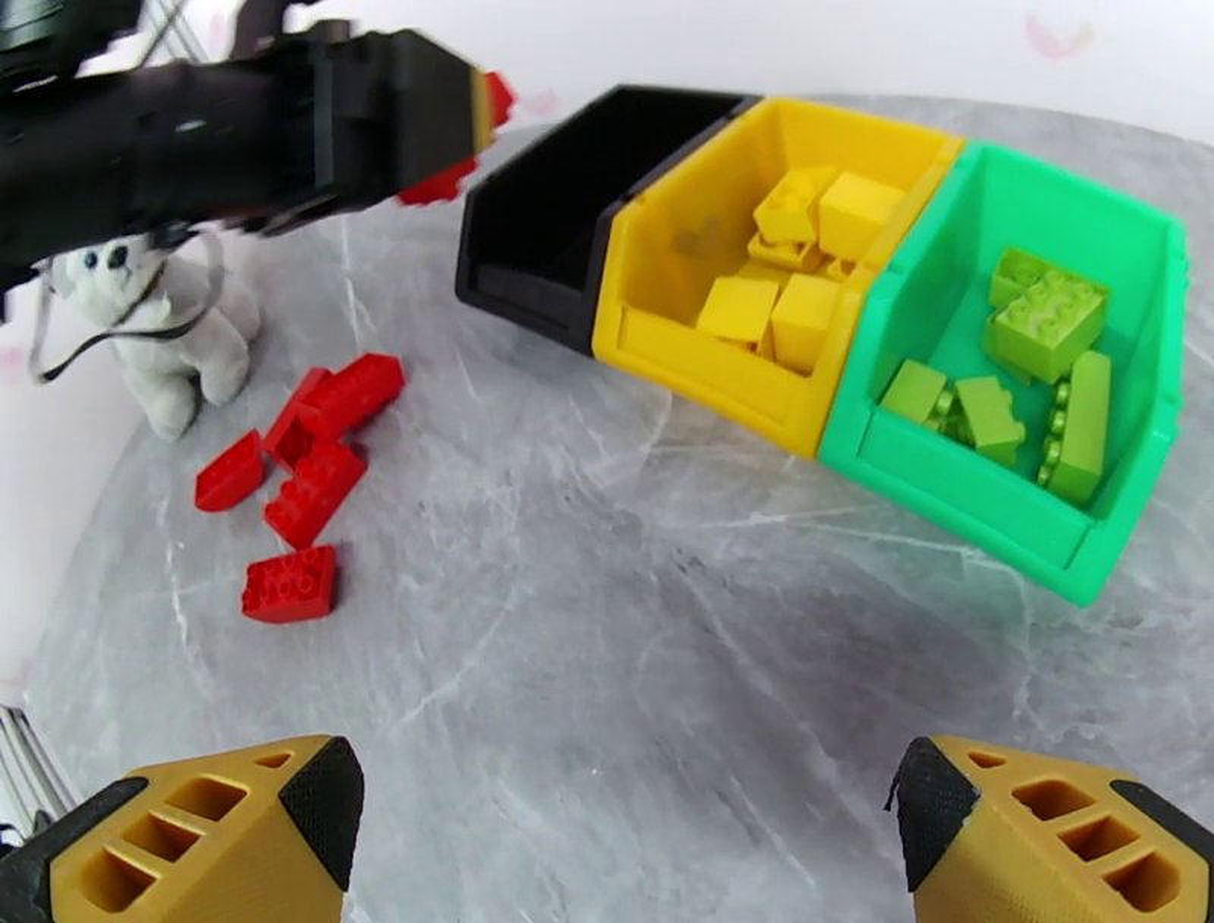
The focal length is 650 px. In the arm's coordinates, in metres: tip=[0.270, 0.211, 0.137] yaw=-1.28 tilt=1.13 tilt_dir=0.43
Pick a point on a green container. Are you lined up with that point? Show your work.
Green container: pixel (1000, 199)
Spot straight below the gripper: (741, 826)
Offset right in the image ≈ 0.171 m
Offset up in the image ≈ 0.240 m
Image right, in the arm's axes = (cos(yaw), sin(yaw)) = (cos(-1.28), sin(-1.28)) = (0.287, -0.958)
Image up, in the arm's axes = (-sin(yaw), cos(yaw)) = (0.958, 0.287)
Move = offset right × image right + offset up × image up = 0.171 × (0.287, -0.958) + 0.240 × (0.958, 0.287) = (0.279, -0.095) m
Target = tip + move = (0.270, 0.211) + (0.279, -0.095) = (0.549, 0.116) m
Distance to move = √(0.279² + (-0.095)²) = 0.295 m
Lined up (within 0.02 m)? 0.295 ≥ 0.02, so no
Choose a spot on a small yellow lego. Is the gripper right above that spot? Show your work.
Small yellow lego: pixel (735, 315)
Spot straight below the gripper: (741, 826)
Offset right in the image ≈ 0.023 m
Offset up in the image ≈ 0.206 m
Image right, in the arm's axes = (cos(yaw), sin(yaw)) = (cos(-1.28), sin(-1.28)) = (0.287, -0.958)
Image up, in the arm's axes = (-sin(yaw), cos(yaw)) = (0.958, 0.287)
Move = offset right × image right + offset up × image up = 0.023 × (0.287, -0.958) + 0.206 × (0.958, 0.287) = (0.204, 0.037) m
Target = tip + move = (0.270, 0.211) + (0.204, 0.037) = (0.474, 0.248) m
Distance to move = √(0.204² + 0.037²) = 0.207 m
Lined up (within 0.02 m)? 0.207 ≥ 0.02, so no
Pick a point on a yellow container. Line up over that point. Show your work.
Yellow container: pixel (680, 236)
Spot straight below the gripper: (741, 826)
Offset right in the image ≈ 0.006 m, ignoring height (the point only appears left of the landing spot because of the viewpoint)
Offset up in the image ≈ 0.251 m
Image right, in the arm's axes = (cos(yaw), sin(yaw)) = (cos(-1.28), sin(-1.28)) = (0.287, -0.958)
Image up, in the arm's axes = (-sin(yaw), cos(yaw)) = (0.958, 0.287)
Move = offset right × image right + offset up × image up = 0.006 × (0.287, -0.958) + 0.251 × (0.958, 0.287) = (0.242, 0.066) m
Target = tip + move = (0.270, 0.211) + (0.242, 0.066) = (0.512, 0.277) m
Distance to move = √(0.242² + 0.066²) = 0.251 m
Lined up already (within 0.02 m)? 0.251 ≥ 0.02, so no
